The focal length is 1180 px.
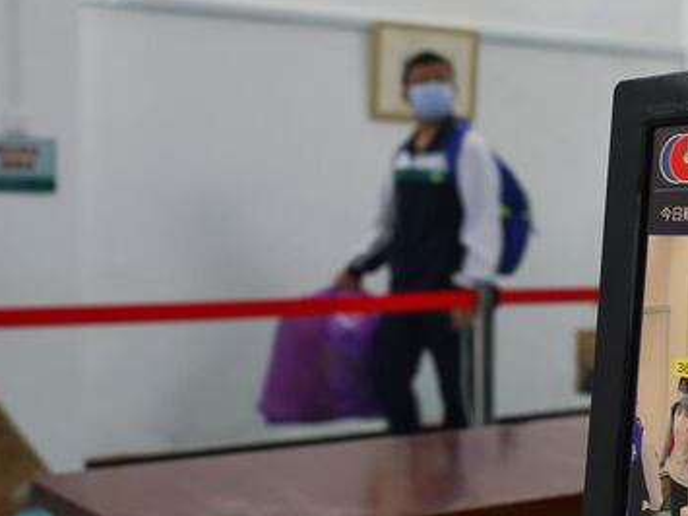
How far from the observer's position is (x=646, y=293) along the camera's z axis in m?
0.67

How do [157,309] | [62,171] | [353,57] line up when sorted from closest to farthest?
[157,309] → [62,171] → [353,57]

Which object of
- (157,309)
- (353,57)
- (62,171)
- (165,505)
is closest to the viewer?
(165,505)

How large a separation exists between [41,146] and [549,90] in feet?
9.43

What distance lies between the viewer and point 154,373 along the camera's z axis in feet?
17.0

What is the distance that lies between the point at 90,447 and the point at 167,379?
1.49ft

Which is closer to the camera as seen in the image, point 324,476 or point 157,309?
point 324,476

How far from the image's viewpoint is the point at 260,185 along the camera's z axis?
539cm

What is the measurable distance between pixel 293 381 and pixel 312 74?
1.45m

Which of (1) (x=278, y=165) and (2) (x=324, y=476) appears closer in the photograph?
(2) (x=324, y=476)

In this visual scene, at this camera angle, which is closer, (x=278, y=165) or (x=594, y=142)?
(x=278, y=165)

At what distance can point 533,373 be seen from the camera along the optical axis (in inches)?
246

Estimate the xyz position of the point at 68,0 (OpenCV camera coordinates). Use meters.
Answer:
(-1.09, -1.02, 4.68)

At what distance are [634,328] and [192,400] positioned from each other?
15.4ft

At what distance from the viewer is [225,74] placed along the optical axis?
17.3 ft

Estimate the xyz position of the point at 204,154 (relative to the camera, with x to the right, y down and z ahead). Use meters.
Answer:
(-0.62, -0.46, 5.23)

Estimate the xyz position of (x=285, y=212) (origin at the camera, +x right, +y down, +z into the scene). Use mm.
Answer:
(-271, -209, 5473)

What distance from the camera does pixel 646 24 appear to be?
675cm

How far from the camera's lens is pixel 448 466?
1.85 metres

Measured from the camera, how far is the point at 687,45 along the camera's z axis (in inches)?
271

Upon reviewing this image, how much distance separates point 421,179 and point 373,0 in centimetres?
135

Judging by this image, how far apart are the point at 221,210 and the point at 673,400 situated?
469cm

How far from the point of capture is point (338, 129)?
5.61 metres
